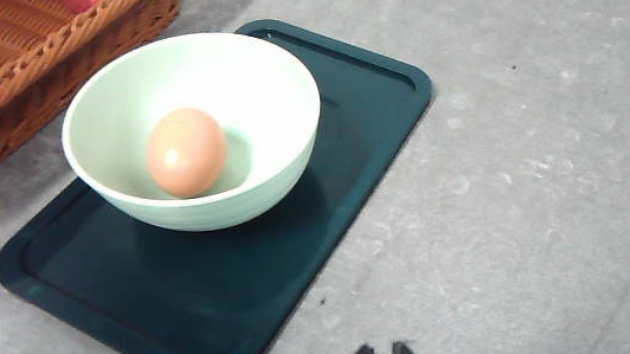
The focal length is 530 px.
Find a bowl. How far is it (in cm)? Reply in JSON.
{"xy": [246, 81], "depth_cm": 33.9}
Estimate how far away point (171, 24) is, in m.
0.435
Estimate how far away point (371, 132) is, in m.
0.366
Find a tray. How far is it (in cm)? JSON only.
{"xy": [194, 304], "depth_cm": 29.0}
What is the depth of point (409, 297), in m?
0.299
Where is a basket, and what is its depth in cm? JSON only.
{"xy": [49, 47], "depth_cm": 31.9}
